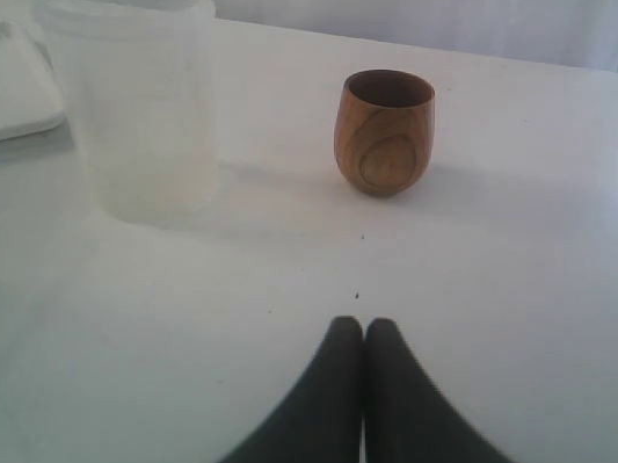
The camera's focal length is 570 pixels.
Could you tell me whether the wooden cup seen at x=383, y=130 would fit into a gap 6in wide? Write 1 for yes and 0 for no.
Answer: 1
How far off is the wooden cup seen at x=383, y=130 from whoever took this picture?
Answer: 15.3in.
